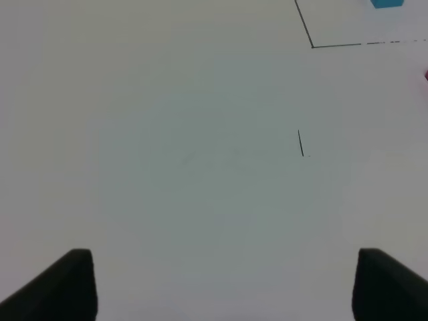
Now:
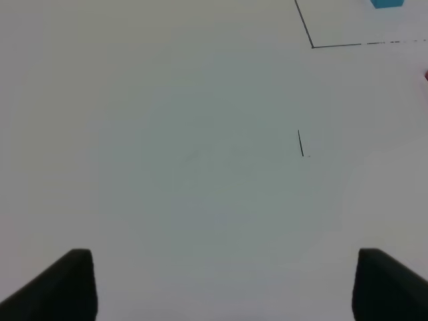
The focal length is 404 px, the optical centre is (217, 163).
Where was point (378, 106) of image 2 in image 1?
[378, 106]
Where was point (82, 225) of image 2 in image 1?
[81, 224]
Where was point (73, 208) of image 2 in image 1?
[73, 208]
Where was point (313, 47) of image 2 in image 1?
[313, 47]
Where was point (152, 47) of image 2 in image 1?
[152, 46]
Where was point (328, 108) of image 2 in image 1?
[328, 108]
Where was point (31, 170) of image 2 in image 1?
[30, 170]
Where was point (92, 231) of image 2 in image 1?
[91, 231]
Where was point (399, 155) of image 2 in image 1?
[399, 155]
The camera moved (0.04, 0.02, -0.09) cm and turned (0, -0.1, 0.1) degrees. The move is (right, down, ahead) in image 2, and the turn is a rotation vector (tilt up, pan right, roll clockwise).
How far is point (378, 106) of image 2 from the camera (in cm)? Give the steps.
Match in image 1: (378, 106)
Lens distortion: small
Corrected for the turn = (378, 106) rotated by (0, 0.1, -0.1) degrees = (379, 106)
Parallax in x = 379 − 378 = 1 px, too small to triangulate
Depth by eye ≈ 47.4 cm
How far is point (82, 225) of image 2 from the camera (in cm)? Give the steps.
Match in image 1: (81, 224)
Lens distortion: small
Corrected for the turn = (81, 224) rotated by (0, 0.1, -0.1) degrees = (82, 224)
Parallax in y = 224 − 225 = -1 px, too small to triangulate
Depth by eye ≈ 37.5 cm
